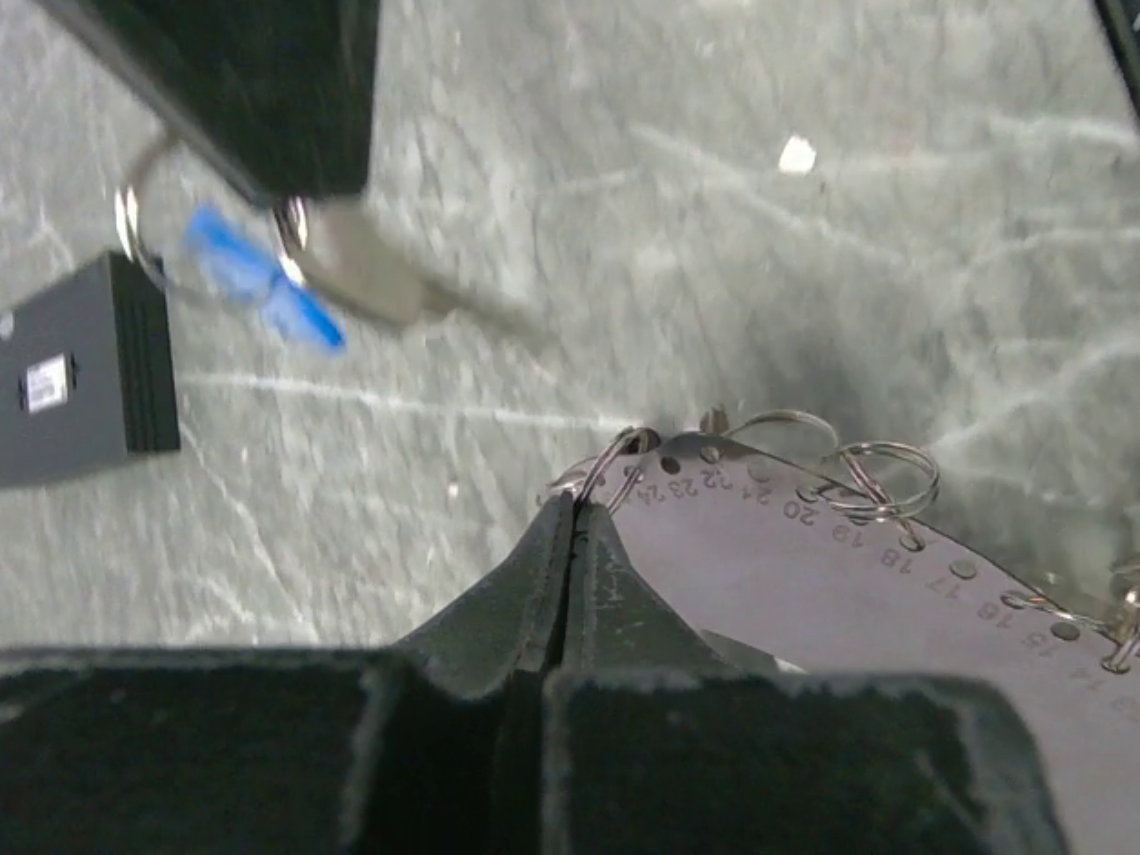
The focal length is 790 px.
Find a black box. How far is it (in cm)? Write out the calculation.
Location: (77, 346)
Endpoints: (68, 277), (88, 471)
Size in the image = sqrt((88 - 68)^2 + (471 - 277)^2) = 195 px
Real size ≈ 9.9 cm
Distance = focal length * real size / size in the image = 790 * 9.9 / 195 = 40.1 cm
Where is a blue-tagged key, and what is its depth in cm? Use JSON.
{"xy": [237, 262], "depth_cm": 35.7}
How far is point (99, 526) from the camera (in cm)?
43.3
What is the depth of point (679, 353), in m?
0.233
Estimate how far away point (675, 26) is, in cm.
23.2
